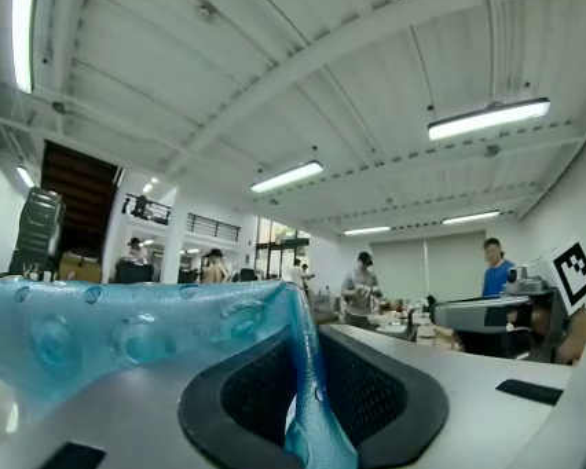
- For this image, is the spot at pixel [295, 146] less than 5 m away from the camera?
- Yes.
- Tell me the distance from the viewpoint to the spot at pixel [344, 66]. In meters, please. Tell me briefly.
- The camera is 1.38 m from the spot at pixel [344, 66].
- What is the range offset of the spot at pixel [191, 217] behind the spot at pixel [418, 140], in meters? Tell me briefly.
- That's about 4.28 m.
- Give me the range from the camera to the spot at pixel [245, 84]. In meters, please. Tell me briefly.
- 1.62 m or so.
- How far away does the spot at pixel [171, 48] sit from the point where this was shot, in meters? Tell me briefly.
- It's 1.20 m away.
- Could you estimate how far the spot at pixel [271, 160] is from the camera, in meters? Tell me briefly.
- Looks like 2.84 m.
